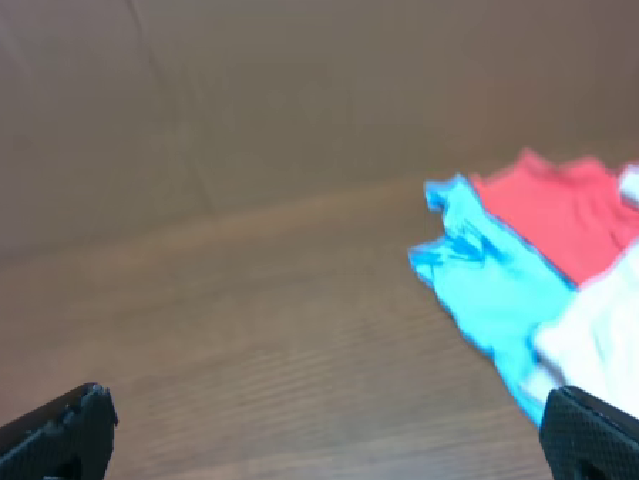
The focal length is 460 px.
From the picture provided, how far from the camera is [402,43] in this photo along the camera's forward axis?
1.788 ft

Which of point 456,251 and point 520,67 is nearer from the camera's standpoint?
point 456,251

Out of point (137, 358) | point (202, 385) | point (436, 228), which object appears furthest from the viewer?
point (436, 228)

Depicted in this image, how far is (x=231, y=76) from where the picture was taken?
54.6cm

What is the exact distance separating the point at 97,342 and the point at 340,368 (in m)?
0.267

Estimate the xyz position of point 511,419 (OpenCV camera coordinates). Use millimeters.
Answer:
(145, 135, 343)

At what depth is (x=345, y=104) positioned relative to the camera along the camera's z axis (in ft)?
1.908

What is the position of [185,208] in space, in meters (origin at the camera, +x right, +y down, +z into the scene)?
(-0.186, -0.044, 0.646)

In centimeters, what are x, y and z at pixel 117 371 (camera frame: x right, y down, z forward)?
(-19.8, 12.9, 45.5)

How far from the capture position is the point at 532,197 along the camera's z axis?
0.535 m

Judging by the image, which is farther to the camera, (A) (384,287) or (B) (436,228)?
(B) (436,228)

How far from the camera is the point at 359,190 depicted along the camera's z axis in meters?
0.639

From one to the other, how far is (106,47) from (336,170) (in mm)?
311

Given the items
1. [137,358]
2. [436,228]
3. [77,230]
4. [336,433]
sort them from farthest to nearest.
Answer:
[77,230] > [436,228] > [137,358] > [336,433]

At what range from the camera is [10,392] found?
1.503ft

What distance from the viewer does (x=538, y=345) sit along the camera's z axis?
0.361 meters

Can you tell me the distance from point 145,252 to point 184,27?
0.925 ft

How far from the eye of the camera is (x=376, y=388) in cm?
38.7

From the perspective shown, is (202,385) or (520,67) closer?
(202,385)

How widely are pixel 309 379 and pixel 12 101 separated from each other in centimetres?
46.4

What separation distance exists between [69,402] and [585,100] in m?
0.701

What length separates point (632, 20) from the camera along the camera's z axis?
55.5cm

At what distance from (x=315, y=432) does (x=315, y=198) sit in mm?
347
